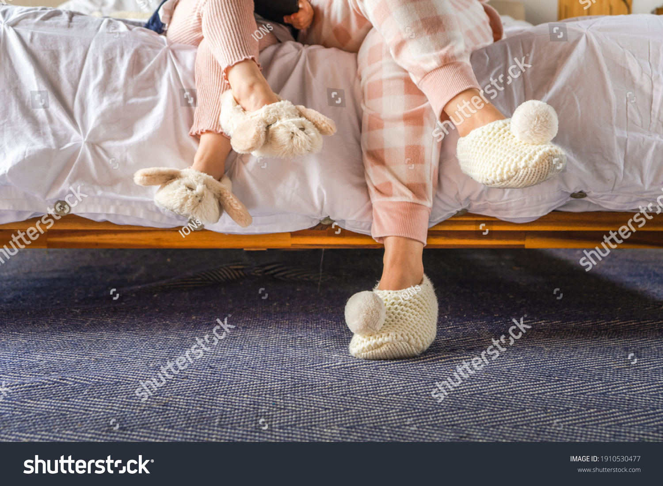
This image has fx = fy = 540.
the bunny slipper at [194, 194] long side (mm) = 179
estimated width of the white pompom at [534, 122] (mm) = 63
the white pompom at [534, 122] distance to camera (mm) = 719
